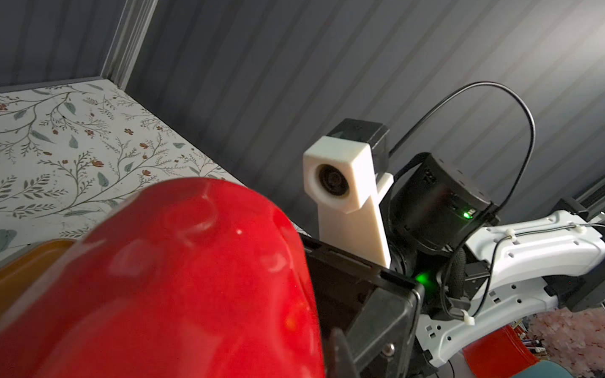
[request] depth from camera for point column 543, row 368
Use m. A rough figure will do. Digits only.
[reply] 1.21
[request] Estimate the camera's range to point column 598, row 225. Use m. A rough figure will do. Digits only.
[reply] 0.35
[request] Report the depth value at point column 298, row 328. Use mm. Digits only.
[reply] 71
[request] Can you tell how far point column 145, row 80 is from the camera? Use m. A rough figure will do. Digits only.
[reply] 0.70
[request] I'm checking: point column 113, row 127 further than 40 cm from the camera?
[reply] yes
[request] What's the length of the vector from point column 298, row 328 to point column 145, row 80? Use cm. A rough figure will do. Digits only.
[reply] 78
